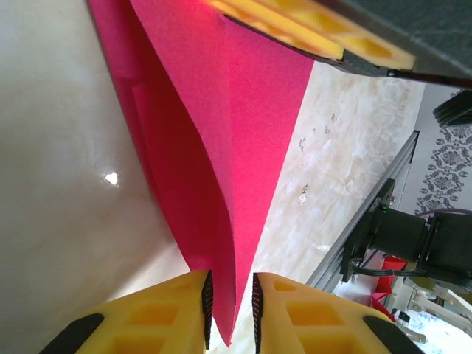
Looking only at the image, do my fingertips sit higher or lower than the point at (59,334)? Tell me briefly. The fingertips are higher in the image.
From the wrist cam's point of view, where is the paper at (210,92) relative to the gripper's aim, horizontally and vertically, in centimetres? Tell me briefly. Move the gripper 0.7 centimetres left and 5.7 centimetres up.
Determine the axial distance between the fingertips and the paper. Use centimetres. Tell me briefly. 2.0 centimetres in the pointing direction.
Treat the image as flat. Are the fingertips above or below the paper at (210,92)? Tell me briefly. The fingertips appear below the paper at (210,92) in the image.
